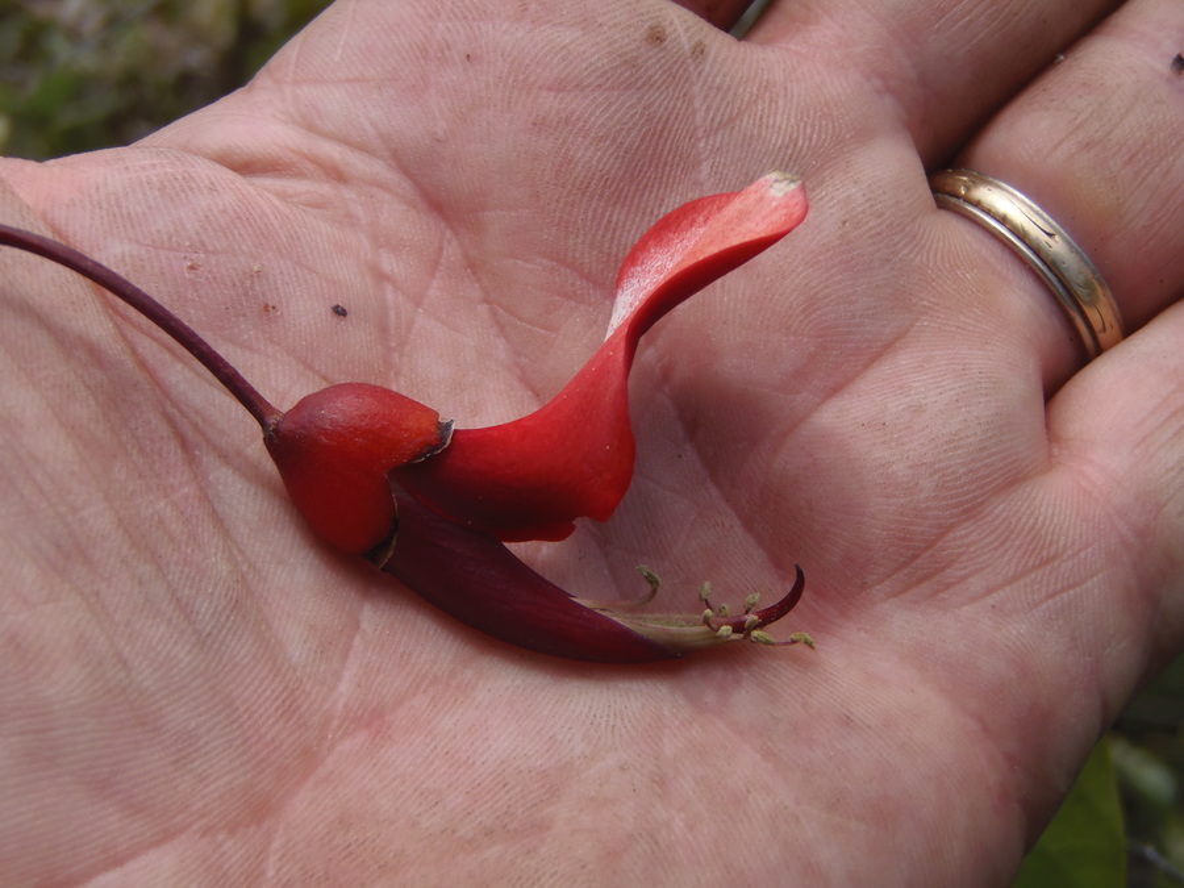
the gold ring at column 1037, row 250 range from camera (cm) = 11.9
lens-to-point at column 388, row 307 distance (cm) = 10.8
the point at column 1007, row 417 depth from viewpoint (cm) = 11.0
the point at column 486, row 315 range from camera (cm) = 11.1
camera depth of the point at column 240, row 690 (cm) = 9.3
